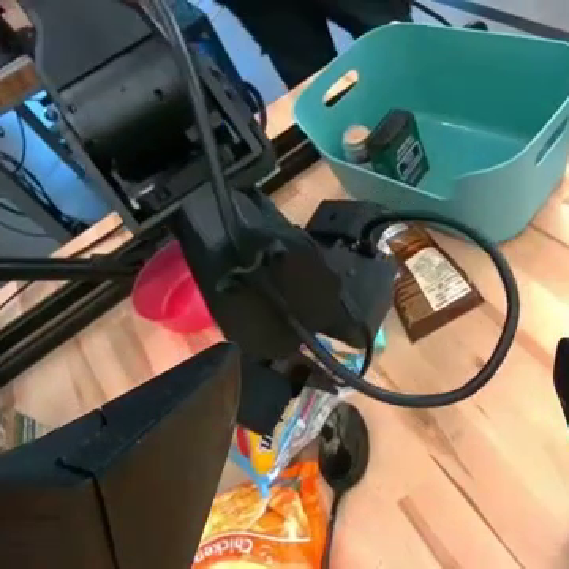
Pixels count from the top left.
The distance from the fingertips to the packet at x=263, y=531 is 33.2 centimeters.
